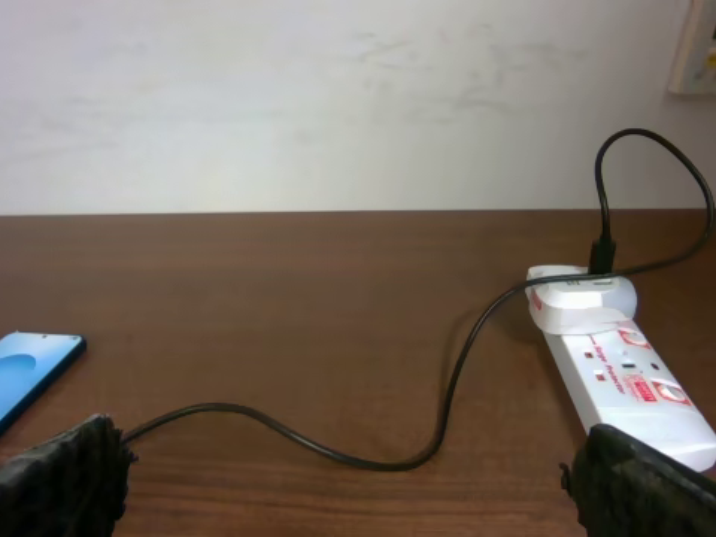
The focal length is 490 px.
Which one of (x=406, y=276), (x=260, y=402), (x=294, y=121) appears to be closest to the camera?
(x=260, y=402)

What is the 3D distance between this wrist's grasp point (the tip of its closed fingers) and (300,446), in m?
0.226

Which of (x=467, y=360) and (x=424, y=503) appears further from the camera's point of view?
(x=467, y=360)

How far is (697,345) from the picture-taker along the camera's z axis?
0.383 m

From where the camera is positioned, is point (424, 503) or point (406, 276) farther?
point (406, 276)

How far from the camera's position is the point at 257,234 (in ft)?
1.888

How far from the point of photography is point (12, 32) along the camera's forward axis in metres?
0.538

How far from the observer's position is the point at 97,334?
41.0 cm

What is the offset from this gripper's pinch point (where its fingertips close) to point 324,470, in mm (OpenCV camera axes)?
(-19, 86, 194)

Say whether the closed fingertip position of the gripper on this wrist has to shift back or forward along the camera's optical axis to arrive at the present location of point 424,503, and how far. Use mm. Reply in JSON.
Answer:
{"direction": "forward", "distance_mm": 174}

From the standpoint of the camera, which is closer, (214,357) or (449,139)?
(214,357)

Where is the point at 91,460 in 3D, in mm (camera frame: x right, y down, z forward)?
(-47, 34, 84)

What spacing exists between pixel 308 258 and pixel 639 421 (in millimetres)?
337

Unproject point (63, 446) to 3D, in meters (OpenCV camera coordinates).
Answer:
(-0.048, 0.029, 0.077)

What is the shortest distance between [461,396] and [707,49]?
0.489 meters

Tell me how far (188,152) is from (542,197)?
44.9 cm

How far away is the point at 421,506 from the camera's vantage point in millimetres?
268

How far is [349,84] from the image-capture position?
0.557 metres

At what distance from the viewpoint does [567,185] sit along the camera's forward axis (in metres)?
0.609

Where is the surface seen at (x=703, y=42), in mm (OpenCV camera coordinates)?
(375, -246, 523)

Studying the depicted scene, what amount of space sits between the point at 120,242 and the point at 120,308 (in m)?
0.152

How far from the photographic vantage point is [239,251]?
21.31 inches

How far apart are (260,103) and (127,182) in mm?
209

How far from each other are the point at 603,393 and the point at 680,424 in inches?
1.68

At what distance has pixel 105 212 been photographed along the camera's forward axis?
64.4cm

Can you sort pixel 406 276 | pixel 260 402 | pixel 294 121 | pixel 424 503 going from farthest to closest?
pixel 294 121
pixel 406 276
pixel 260 402
pixel 424 503

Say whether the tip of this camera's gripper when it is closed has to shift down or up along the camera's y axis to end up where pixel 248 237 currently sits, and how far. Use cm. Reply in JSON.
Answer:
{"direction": "up", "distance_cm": 7.0}
